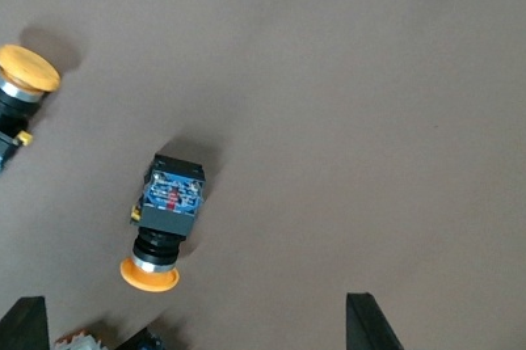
Q1. How should I move, left or right, to get my gripper in line with the yellow button at column 25, row 68? Reply in plain English.
A1. Left, that's it.

Q2. To have my jaws aim straight at the yellow button at column 25, row 68, which way in my camera view: up or down? Reply in plain English.
A2. In the picture, up.

